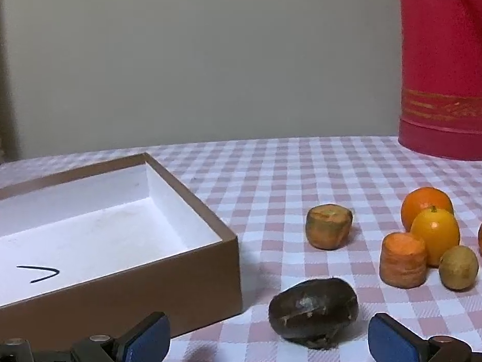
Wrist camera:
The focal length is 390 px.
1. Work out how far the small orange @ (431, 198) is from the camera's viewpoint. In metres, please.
about 0.248 metres
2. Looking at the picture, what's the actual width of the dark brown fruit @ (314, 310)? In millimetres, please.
about 41 millimetres
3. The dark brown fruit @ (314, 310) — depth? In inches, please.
about 6.6 inches
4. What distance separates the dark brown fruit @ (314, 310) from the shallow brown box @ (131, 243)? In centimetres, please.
about 17.3 centimetres
